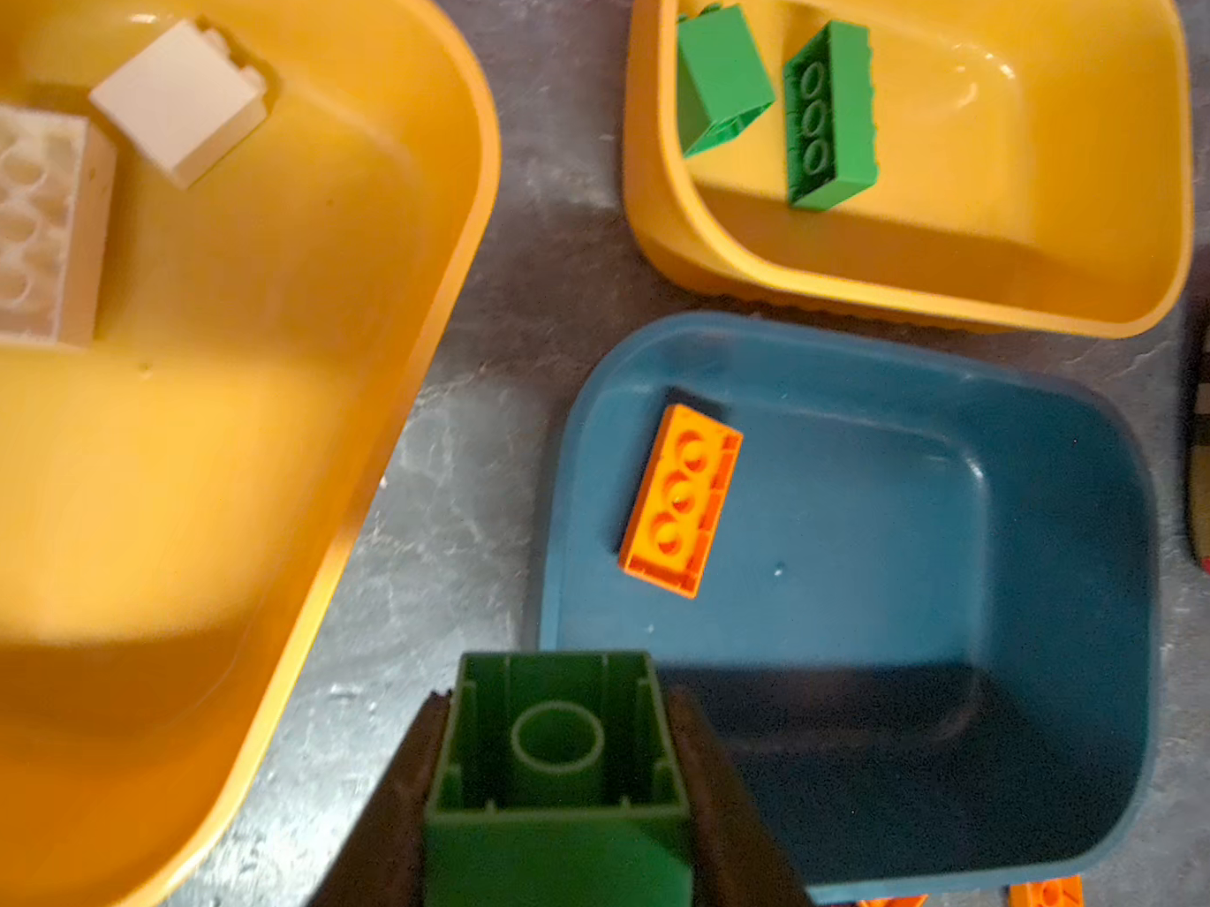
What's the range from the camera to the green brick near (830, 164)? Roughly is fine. 25 cm
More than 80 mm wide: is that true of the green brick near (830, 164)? nope
